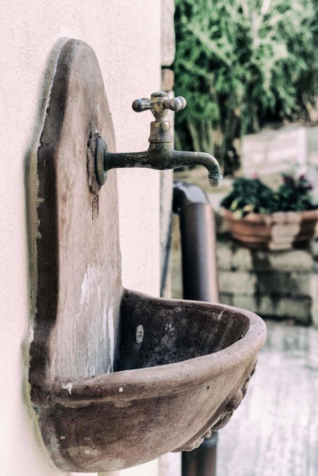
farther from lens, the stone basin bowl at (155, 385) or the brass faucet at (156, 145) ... brass faucet
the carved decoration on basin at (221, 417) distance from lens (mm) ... 1247
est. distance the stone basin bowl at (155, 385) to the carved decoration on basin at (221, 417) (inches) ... 7.7
